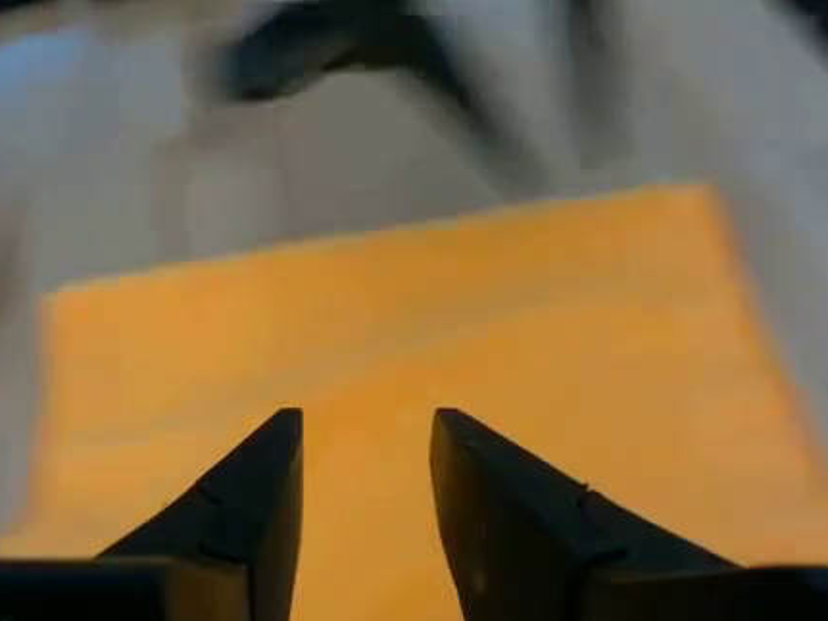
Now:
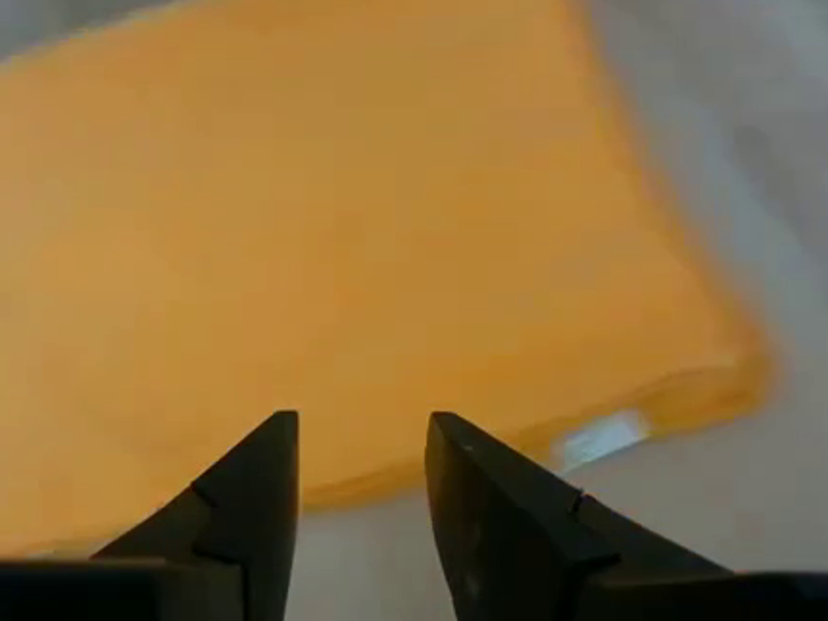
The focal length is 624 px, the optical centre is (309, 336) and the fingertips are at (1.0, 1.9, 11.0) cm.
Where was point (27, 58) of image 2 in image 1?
[246, 259]
